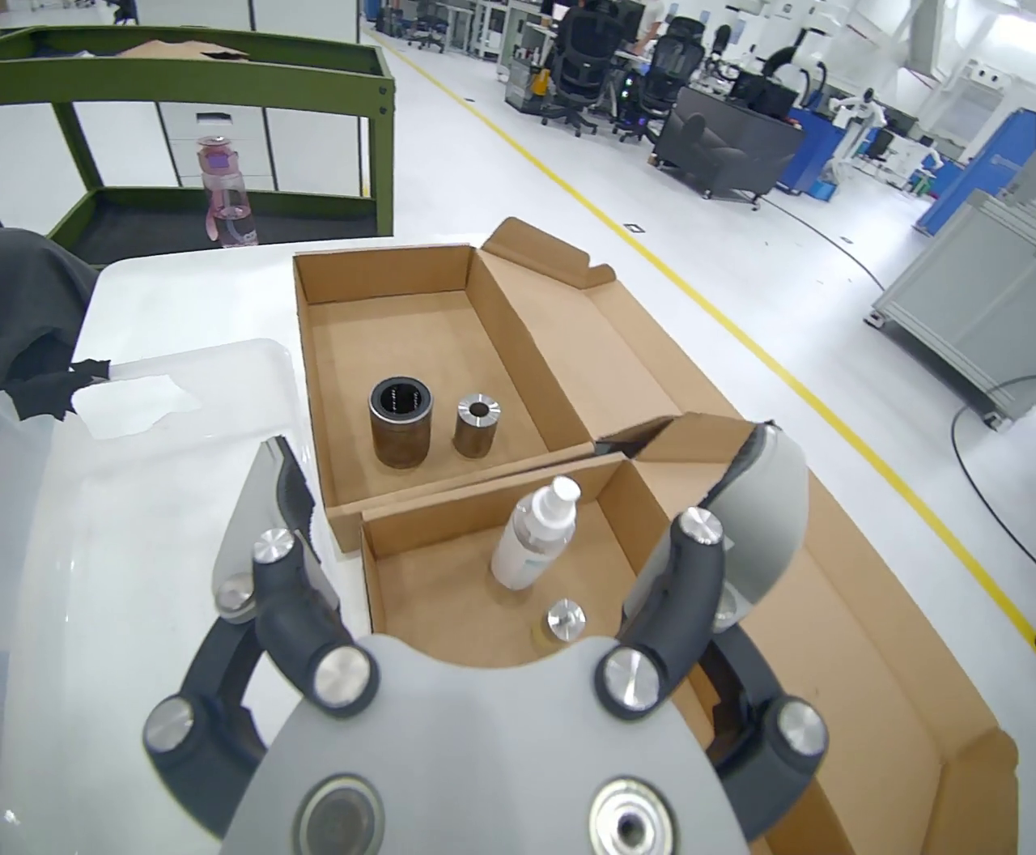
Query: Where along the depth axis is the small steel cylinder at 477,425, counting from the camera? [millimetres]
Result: 341 millimetres
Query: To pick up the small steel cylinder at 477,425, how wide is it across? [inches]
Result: 1.4 inches
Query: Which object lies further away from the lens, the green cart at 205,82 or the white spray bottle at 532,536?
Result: the green cart
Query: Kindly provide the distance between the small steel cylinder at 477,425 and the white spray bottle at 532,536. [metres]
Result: 0.126 metres
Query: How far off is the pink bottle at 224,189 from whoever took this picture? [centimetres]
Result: 73.0 centimetres
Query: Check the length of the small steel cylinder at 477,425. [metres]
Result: 0.061 metres
